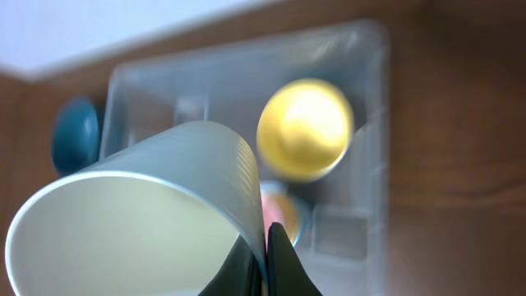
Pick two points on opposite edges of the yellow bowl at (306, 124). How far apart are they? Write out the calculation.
Real span ≈ 11.7 cm
Edges: (265, 109), (346, 149)
Span in pixels = √((346 - 265)² + (149 - 109)²) = 90 px
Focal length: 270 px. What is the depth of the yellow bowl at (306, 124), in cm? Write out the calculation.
Depth = focal length × real span / span in pixels = 270 × 11.7 / 90 = 35.1 cm
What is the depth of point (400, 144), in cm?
34.6
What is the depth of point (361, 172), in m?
0.36
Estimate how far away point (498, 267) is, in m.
0.29
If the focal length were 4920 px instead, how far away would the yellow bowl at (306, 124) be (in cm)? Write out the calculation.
Depth = focal length × real span / span in pixels = 4920 × 11.7 / 90 = 639.6 cm
